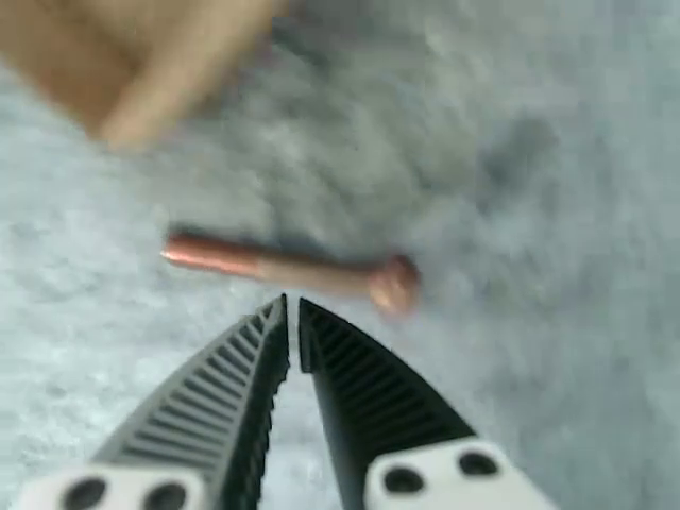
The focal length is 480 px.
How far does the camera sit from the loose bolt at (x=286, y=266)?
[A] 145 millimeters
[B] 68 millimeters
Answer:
A
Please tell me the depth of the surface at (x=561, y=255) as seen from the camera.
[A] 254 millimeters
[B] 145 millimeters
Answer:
B
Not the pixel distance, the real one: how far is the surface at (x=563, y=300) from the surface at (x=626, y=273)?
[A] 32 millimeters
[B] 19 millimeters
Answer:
B
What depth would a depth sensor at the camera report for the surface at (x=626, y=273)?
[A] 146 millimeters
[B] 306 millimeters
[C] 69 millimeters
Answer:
A
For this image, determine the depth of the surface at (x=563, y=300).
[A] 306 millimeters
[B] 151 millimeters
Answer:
B
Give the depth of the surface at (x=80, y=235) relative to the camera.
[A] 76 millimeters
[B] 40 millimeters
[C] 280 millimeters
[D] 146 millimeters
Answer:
D
